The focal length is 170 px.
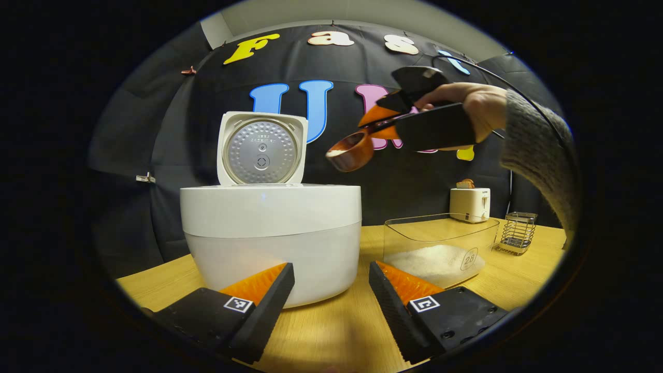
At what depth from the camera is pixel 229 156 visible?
0.340 meters

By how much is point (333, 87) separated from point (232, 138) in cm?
42.5

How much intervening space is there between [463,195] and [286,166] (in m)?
0.703

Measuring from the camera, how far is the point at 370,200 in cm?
63.0

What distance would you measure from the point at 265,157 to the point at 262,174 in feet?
0.162

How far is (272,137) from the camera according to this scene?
373mm

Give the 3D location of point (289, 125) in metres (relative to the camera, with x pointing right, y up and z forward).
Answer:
(-0.106, 0.189, 0.384)

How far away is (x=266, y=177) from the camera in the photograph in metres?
0.397

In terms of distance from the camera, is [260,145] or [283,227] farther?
[260,145]

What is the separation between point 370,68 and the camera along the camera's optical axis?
1.639 feet

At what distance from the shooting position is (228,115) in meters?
0.308

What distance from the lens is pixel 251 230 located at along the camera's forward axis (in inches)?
4.90

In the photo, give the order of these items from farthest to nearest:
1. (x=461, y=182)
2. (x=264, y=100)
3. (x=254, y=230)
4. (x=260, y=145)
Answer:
(x=461, y=182), (x=264, y=100), (x=260, y=145), (x=254, y=230)

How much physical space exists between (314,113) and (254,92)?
27.7 centimetres

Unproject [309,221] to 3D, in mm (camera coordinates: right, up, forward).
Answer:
(-20, -33, 153)

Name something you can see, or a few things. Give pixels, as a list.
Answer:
- rice cooker [271, 233]
- wooden spoon [351, 150]
- tabletop [331, 331]
- rice container [440, 248]

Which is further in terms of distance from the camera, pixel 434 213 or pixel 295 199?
pixel 434 213

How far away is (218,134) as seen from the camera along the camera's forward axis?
1.691 ft
